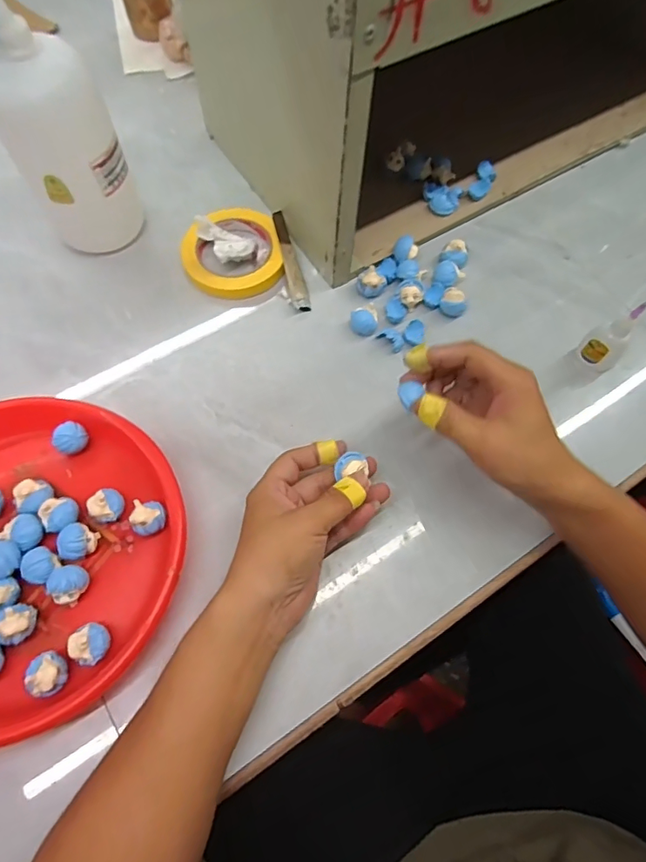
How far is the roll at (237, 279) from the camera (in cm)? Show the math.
Opposite edges: (179, 255), (282, 255)
Actual size across the line of sight ≈ 10.8 cm
Apparent size = 282 − 179 = 103 px
Focal length ≈ 500 px
Depth = focal length × actual size ÷ apparent size = 500 × 10.8 ÷ 103 = 52.4 cm
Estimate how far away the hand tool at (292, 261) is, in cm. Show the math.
Opposite edges: (276, 211), (303, 312)
Actual size across the line of sight ≈ 10.9 cm
Apparent size = √((303 − 276)² + (312 − 211)²) = 105 px
Depth = focal length × actual size ÷ apparent size = 500 × 10.9 ÷ 105 = 51.9 cm
